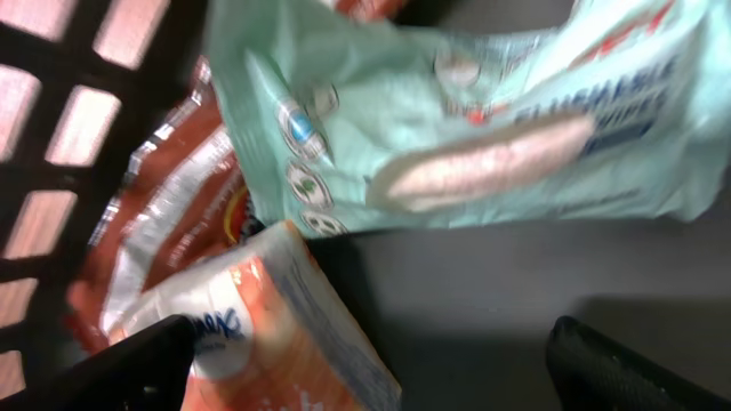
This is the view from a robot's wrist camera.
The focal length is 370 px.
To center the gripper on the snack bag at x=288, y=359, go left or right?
Left.
